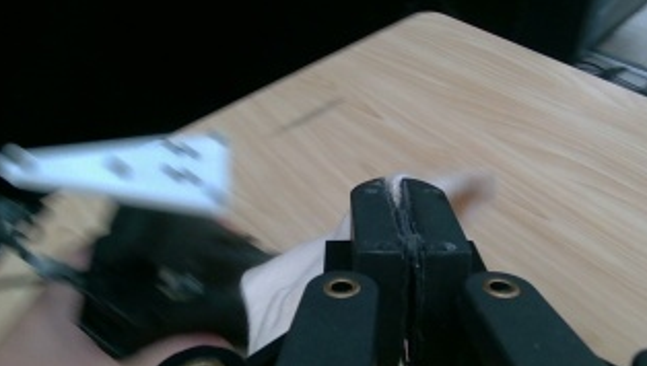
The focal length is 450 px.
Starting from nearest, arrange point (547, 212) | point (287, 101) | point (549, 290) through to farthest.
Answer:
point (549, 290) < point (547, 212) < point (287, 101)

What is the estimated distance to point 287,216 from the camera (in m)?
0.352

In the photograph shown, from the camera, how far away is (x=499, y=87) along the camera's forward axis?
1.419ft

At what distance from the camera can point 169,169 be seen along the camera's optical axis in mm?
190

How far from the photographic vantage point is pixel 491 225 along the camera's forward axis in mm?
317

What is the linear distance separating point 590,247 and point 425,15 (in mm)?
371

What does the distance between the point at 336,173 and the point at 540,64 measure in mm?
254

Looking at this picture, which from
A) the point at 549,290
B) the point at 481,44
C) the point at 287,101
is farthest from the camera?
the point at 481,44

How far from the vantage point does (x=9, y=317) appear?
32.1 centimetres

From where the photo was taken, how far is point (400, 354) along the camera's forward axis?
0.082 metres

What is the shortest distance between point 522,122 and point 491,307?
37.0 centimetres

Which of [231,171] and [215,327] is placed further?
[231,171]

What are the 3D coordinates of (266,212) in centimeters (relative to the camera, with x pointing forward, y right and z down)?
(35.8, -4.4, 2.4)

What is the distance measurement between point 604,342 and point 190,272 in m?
0.233

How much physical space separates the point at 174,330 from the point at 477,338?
0.495 feet

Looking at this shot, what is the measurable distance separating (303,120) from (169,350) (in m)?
0.289

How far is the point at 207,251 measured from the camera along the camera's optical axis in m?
0.214

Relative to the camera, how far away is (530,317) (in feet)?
0.202

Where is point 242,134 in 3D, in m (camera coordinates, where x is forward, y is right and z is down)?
(0.434, -0.076, -0.046)

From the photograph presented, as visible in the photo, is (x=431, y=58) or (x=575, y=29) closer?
(x=431, y=58)

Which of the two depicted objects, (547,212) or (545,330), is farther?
(547,212)

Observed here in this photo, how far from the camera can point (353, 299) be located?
67mm

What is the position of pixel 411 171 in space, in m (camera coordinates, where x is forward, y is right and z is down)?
(0.368, 0.073, -0.009)
